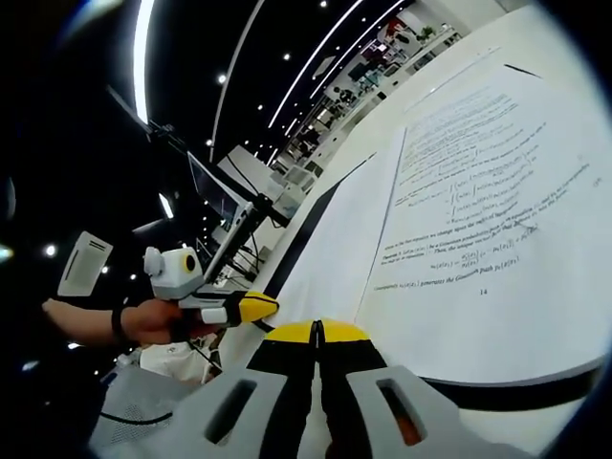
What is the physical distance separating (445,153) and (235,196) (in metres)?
0.49

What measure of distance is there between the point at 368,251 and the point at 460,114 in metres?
0.17

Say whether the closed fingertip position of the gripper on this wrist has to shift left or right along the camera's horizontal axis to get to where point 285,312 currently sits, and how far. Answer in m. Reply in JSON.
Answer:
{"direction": "left", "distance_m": 0.035}

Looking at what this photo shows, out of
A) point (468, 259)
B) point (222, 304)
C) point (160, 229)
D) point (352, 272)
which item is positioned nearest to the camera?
point (468, 259)

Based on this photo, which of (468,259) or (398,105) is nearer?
(468,259)

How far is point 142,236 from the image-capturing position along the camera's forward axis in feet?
3.91

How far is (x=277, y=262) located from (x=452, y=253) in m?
0.38

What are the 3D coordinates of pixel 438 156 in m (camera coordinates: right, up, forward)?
(0.103, 0.064, 0.135)

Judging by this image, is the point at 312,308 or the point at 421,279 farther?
the point at 312,308

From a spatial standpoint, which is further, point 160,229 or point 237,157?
point 237,157

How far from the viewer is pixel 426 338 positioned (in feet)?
0.21

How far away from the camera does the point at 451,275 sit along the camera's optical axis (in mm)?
72

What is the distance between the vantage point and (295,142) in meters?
5.02

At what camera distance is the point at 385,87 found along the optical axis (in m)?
1.70

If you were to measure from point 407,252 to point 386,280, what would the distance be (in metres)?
0.02

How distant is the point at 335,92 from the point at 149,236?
19.342 ft

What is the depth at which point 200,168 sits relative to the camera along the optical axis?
0.49 metres

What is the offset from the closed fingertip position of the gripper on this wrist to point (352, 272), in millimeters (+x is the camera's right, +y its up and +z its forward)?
(26, 33, 25)

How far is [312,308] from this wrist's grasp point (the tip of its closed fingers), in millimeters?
42

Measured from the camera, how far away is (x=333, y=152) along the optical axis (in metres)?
2.62

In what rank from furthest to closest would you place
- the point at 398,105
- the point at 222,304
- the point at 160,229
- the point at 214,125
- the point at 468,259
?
the point at 214,125, the point at 160,229, the point at 398,105, the point at 222,304, the point at 468,259

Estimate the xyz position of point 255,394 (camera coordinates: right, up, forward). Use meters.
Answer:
(-0.018, -0.049, 0.046)

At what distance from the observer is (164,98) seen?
177.9 centimetres

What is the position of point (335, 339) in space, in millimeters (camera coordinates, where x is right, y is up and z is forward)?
(10, -49, 84)

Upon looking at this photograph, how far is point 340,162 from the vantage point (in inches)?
23.14

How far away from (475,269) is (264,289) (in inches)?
14.42

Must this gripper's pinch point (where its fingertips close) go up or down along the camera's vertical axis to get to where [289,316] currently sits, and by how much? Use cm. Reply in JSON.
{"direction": "down", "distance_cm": 2.4}
